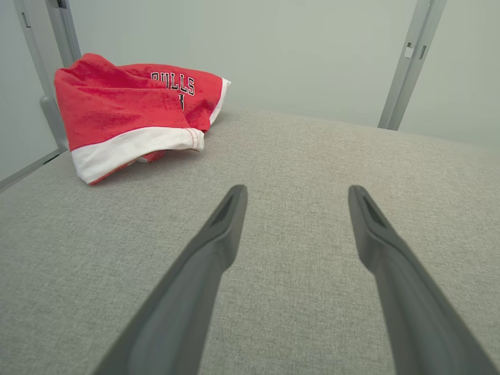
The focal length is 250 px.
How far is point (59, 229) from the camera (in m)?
0.216
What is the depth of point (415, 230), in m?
0.253
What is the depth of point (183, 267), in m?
0.068
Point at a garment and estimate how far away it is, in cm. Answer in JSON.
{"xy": [139, 108], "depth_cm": 29.7}
